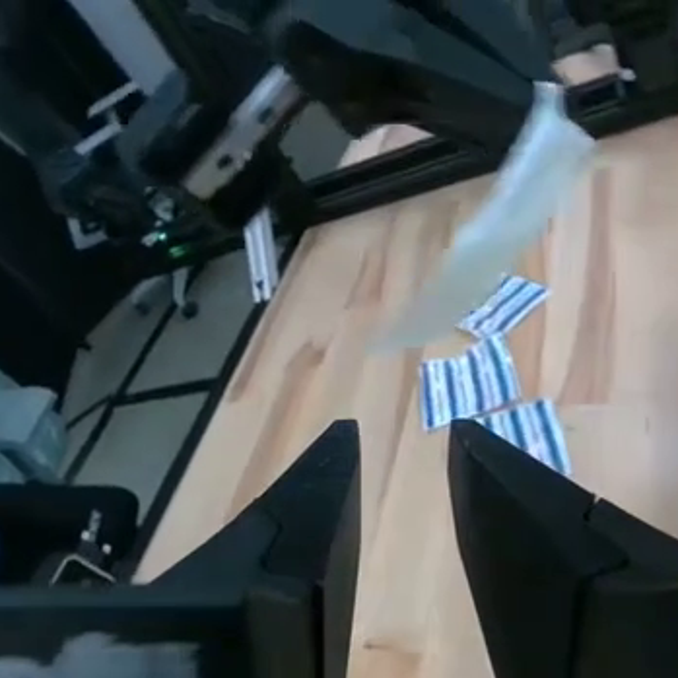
With the camera held level facing south, which way from centre lies the striped packet near (519, 294), east or west? -> west
For someone facing the lens head-on, which arm, left or right, would have to reach across their body to touch the blue-striped packet near (471, 385)? -> right
